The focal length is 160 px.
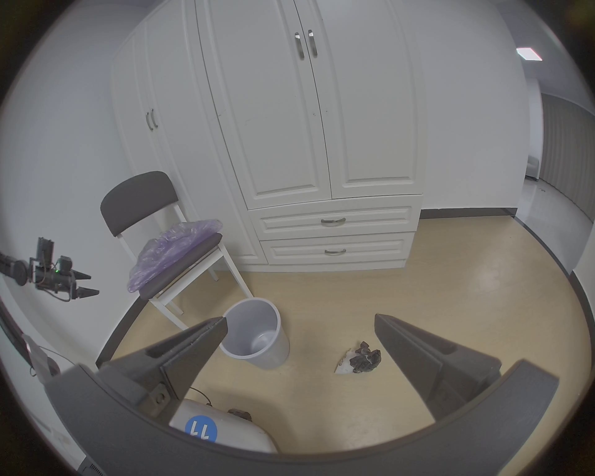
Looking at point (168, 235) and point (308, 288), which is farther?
point (308, 288)

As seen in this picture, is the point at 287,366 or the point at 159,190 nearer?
the point at 287,366

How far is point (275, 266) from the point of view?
0.967 metres

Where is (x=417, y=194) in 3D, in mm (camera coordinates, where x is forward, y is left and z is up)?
(562, -505, 184)

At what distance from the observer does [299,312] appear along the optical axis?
73.9 cm

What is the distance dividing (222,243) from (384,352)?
2.600 feet

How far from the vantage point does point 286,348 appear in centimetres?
54.0

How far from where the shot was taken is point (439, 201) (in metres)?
1.046

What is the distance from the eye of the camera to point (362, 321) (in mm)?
631

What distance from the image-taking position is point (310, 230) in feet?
2.489

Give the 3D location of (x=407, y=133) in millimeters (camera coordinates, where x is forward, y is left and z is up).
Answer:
(444, -400, 380)

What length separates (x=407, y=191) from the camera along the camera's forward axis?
569mm

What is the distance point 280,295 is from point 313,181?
607 millimetres

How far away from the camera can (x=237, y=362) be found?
0.566m

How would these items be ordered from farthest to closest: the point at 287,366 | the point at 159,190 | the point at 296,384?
the point at 159,190 > the point at 287,366 > the point at 296,384

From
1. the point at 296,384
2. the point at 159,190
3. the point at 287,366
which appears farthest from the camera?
the point at 159,190

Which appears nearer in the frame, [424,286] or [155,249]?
[155,249]

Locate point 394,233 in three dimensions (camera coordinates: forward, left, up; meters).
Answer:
(0.687, -0.459, 0.022)

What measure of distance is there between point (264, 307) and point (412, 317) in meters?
0.639

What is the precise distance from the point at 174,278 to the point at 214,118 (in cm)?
63.6

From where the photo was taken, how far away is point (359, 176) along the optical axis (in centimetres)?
58.0

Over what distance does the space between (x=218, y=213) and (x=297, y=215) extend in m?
0.427

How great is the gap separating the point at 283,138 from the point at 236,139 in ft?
0.641
